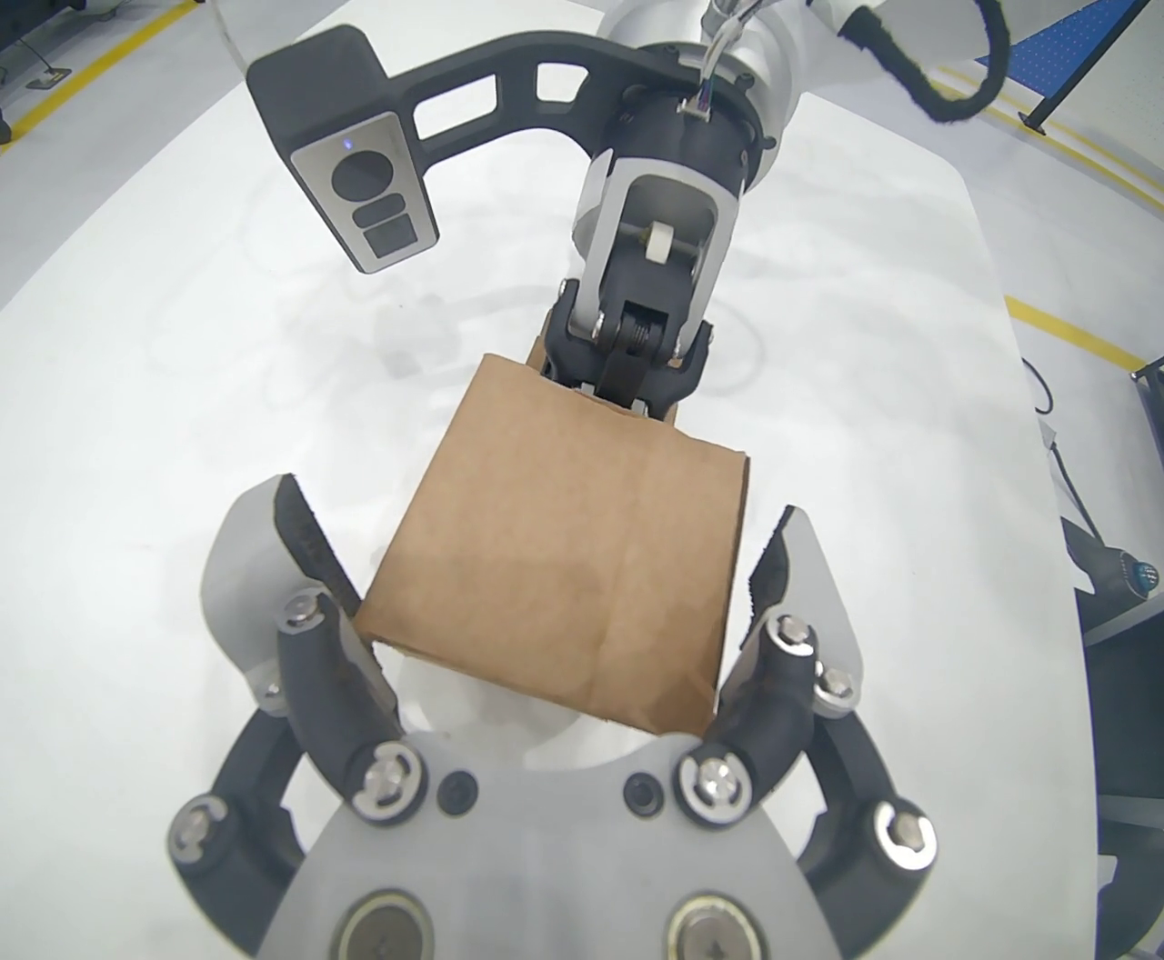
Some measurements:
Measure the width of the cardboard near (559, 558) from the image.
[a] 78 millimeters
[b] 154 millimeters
a
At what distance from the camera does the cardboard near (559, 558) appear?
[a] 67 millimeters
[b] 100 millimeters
b
